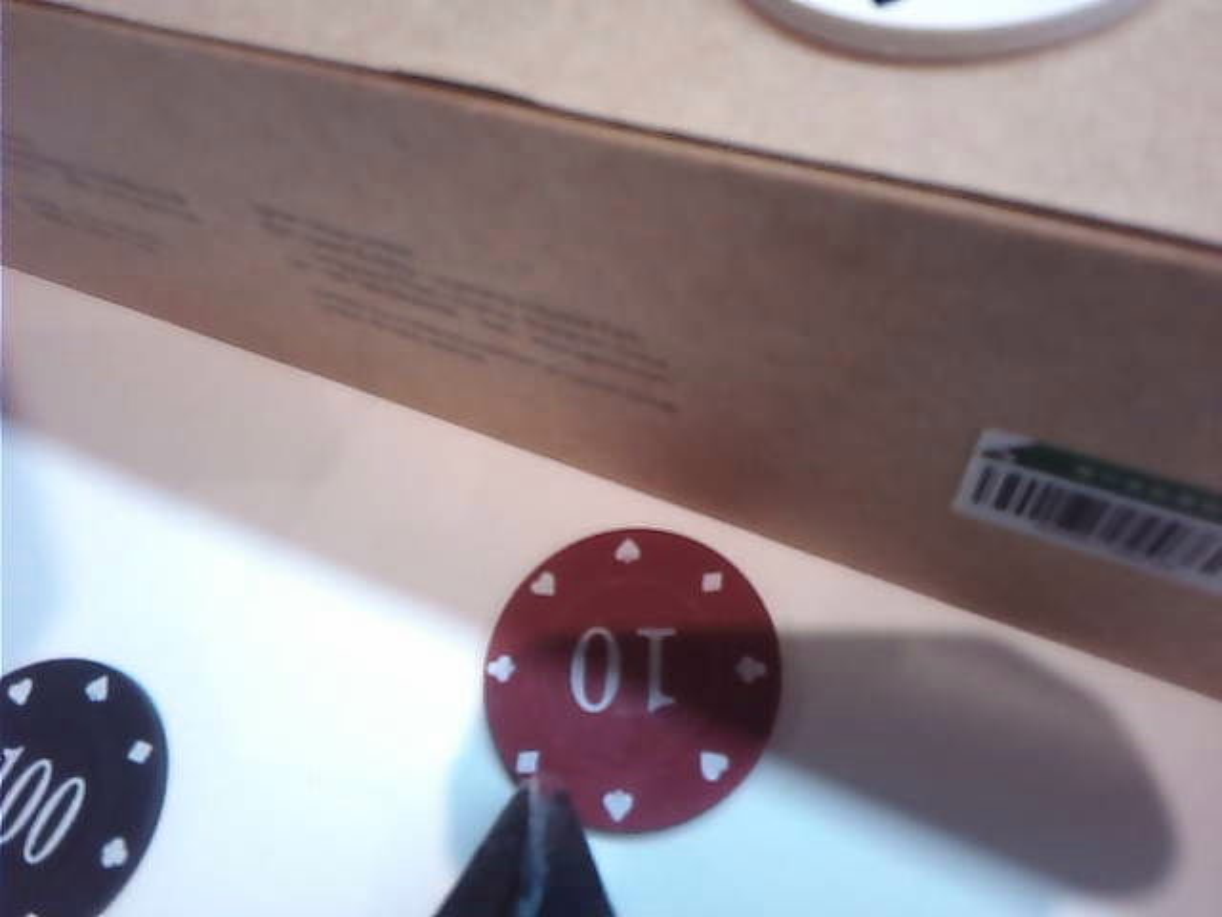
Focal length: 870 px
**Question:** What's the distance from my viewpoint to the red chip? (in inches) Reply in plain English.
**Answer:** It's about 4.5 inches away.

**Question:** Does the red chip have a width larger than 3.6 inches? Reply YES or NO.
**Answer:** NO

